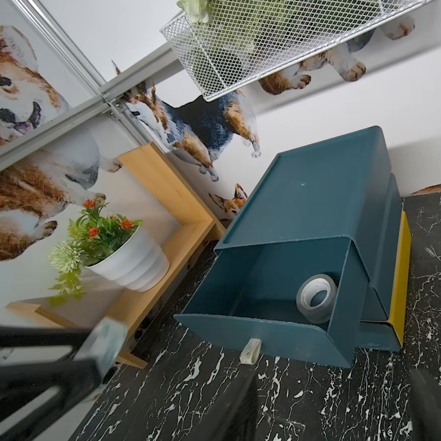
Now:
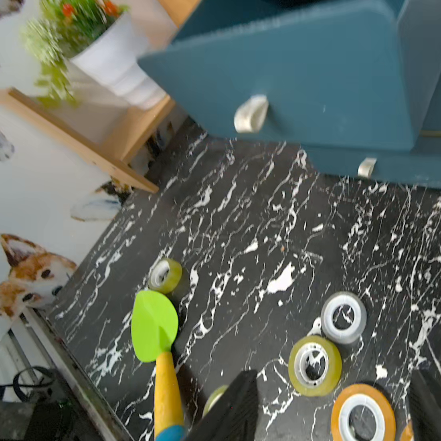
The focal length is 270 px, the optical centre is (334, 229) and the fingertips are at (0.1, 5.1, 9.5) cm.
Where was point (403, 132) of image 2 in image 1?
[343, 363]
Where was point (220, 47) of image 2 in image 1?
[231, 321]
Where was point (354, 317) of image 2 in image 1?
out of view
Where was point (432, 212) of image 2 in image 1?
[386, 372]
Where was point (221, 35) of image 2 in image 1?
[232, 317]
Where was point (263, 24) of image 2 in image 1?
[261, 322]
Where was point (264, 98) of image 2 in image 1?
[259, 340]
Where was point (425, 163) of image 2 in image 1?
[372, 336]
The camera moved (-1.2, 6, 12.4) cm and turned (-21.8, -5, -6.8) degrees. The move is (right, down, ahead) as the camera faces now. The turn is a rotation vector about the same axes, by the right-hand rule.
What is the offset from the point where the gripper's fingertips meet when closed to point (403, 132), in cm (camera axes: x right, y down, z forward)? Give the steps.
Same point in image 1: (343, 363)
Lens distortion: small, but non-square pixels can throw off triangulation
Estimated depth ≈ 13.4 cm
Right of the camera ≈ 3.5 cm
Down from the camera ≈ -4.5 cm
From the fingertips = (right, down, depth) - fingertips = (3.5, -4.5, 13.4) - (0.1, 5.1, 9.5) = (3.4, -9.6, 3.9) cm
Between the fingers? no
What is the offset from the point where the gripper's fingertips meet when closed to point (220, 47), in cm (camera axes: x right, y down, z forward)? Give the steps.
Same point in image 1: (231, 321)
Lens distortion: small, but non-square pixels can throw off triangulation
Estimated depth ≈ 13.7 cm
Right of the camera ≈ -5.8 cm
Down from the camera ≈ -8.7 cm
From the fingertips = (right, down, depth) - fingertips = (-5.8, -8.7, 13.7) - (0.1, 5.1, 9.5) = (-5.9, -13.8, 4.2) cm
Between the fingers? no
